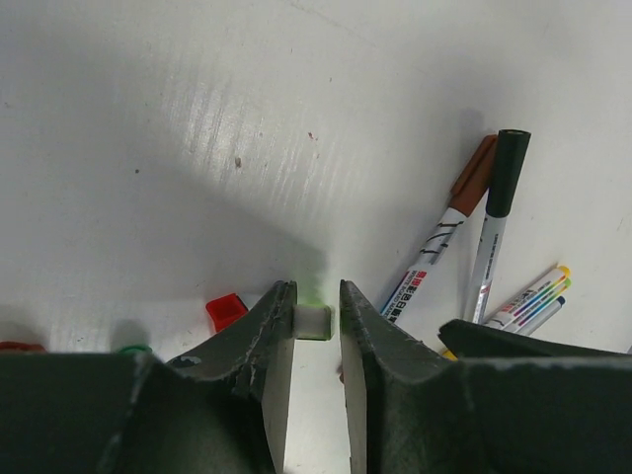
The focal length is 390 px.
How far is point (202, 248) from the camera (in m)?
0.13
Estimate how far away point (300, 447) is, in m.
0.20
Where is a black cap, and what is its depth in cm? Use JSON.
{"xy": [512, 143], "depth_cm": 16.0}
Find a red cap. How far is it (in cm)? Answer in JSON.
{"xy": [224, 310], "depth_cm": 13.2}
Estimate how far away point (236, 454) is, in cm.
6.2
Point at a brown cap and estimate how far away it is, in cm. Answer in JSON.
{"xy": [470, 187], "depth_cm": 17.7}
